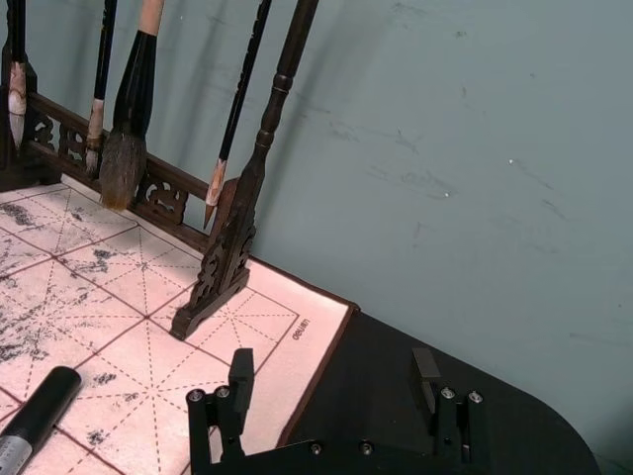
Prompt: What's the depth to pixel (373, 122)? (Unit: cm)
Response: 37.7cm.

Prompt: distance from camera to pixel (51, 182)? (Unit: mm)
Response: 428mm.

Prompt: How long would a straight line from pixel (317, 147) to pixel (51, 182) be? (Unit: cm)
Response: 29.8cm.

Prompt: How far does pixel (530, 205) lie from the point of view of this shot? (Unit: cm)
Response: 36.5cm.

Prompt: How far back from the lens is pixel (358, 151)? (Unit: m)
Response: 0.390m.

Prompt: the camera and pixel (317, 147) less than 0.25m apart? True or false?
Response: False.

